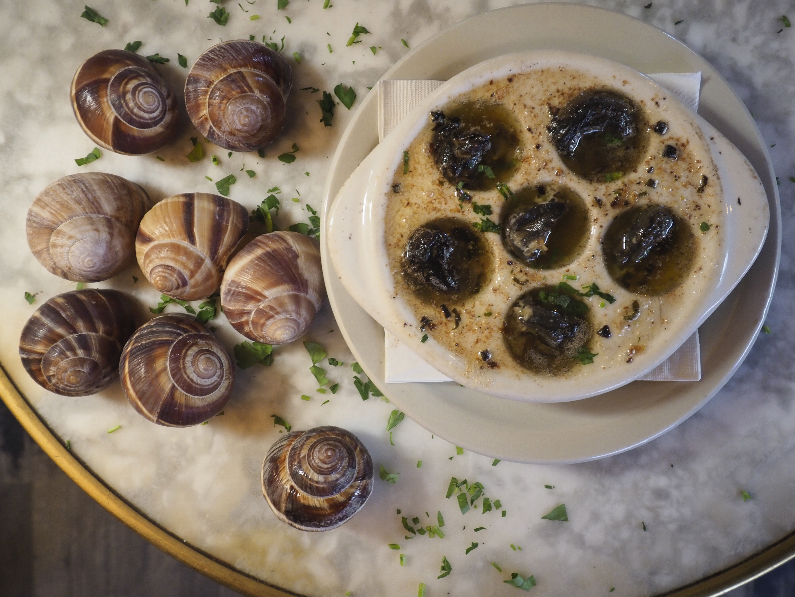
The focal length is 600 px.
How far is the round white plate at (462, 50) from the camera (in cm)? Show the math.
Edge pixels: (551, 2), (551, 464)
Real span ≈ 18.4 cm
Span in the image = 464 − 2 = 462 px
Depth = focal length × real span ÷ span in the image = 600 × 18.4 ÷ 462 = 23.9 cm
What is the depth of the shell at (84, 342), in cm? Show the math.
Edge pixels: (22, 330), (134, 330)
Real span ≈ 4.4 cm
Span in the image = 134 − 22 = 112 px
Depth = focal length × real span ÷ span in the image = 600 × 4.4 ÷ 112 = 23.6 cm
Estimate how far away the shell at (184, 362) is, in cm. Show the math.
Edge pixels: (119, 370), (234, 370)
Real span ≈ 4.5 cm
Span in the image = 234 − 119 = 115 px
Depth = focal length × real span ÷ span in the image = 600 × 4.5 ÷ 115 = 23.5 cm
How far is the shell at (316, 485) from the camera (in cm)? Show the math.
Edge pixels: (262, 478), (373, 478)
Real span ≈ 4.4 cm
Span in the image = 373 − 262 = 111 px
Depth = focal length × real span ÷ span in the image = 600 × 4.4 ÷ 111 = 23.8 cm
